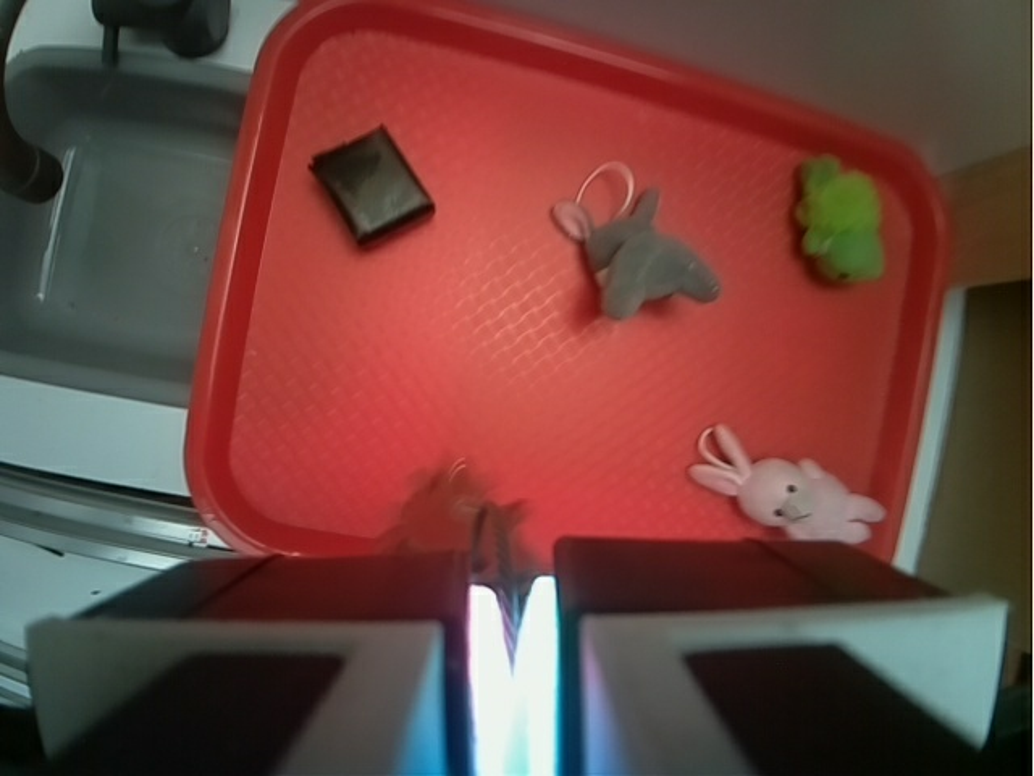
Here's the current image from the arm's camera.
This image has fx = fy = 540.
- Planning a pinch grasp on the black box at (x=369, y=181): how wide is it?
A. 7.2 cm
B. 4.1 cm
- B.
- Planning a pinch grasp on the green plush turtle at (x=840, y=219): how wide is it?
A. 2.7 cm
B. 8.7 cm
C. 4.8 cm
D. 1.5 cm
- C.
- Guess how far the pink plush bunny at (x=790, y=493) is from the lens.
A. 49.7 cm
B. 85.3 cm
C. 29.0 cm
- C.
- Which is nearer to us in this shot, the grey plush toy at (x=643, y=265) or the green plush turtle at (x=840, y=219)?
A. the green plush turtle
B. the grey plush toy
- B.
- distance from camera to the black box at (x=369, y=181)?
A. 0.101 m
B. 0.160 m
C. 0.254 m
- C.
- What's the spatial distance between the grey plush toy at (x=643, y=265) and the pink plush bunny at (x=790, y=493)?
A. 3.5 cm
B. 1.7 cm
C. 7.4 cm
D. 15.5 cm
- D.
